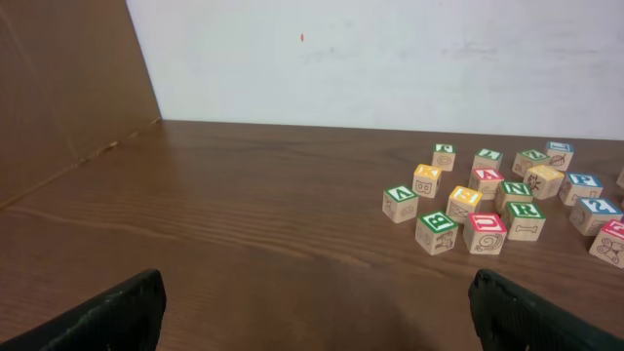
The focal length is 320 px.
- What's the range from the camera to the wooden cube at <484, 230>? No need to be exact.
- ~31 centimeters
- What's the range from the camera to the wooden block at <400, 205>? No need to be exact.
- ~36 centimeters
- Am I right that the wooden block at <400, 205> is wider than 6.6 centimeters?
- No
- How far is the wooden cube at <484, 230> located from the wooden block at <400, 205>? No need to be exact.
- ~9 centimeters
